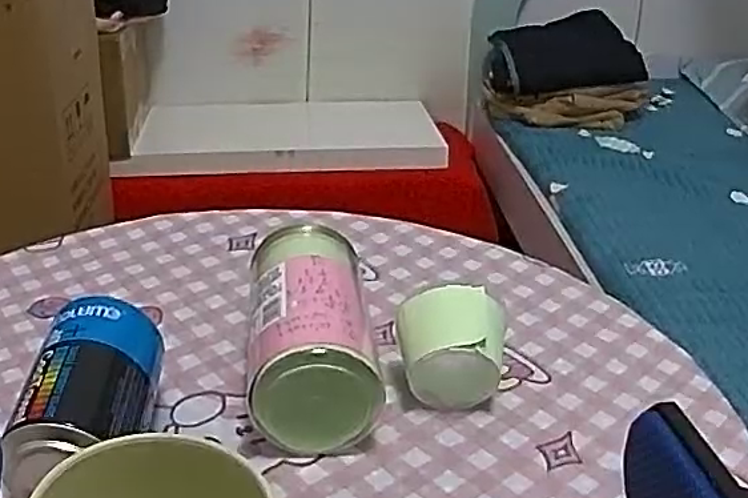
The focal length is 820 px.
Width-wise, the pink can comes in at 6.1 cm.
From the image, the width of the small cup at 447,332 is estimated at 5.6 cm.
The z-distance from the camera to the cardboard box at 123,48 is 157.1 cm.
The estimated distance from the pink can at 314,392 to the cardboard box at 123,48 is 128.9 cm.
